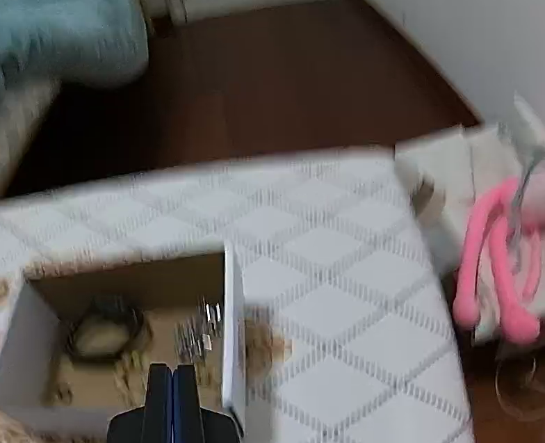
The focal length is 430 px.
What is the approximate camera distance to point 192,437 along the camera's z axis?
3.12 inches

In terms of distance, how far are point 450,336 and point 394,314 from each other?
0.051m

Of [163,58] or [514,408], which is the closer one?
[514,408]

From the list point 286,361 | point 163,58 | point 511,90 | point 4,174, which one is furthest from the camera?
point 163,58

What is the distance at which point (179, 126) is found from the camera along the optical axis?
4.462 feet

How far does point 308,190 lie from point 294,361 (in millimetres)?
186

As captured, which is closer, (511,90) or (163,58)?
(511,90)

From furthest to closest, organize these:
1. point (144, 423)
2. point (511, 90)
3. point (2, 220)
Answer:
point (511, 90), point (2, 220), point (144, 423)

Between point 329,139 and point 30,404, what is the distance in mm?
1080

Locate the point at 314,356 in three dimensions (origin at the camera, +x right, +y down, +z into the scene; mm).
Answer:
(34, 100, 314)

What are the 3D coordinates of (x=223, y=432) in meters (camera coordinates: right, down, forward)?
(-0.009, 0.047, 0.087)

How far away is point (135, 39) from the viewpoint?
1278mm

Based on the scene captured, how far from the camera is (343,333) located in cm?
32.5

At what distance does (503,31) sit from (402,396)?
90.3cm

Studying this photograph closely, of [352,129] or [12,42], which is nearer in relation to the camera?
[12,42]

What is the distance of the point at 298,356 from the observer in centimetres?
31.5

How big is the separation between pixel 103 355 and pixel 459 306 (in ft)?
1.667

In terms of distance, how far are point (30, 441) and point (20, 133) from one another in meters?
0.635

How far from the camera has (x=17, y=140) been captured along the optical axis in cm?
69.4

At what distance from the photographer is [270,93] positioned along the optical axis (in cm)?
143.3

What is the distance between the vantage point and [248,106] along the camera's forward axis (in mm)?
1392

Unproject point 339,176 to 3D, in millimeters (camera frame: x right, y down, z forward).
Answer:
(72, -48, 448)

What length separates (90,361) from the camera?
1.026ft
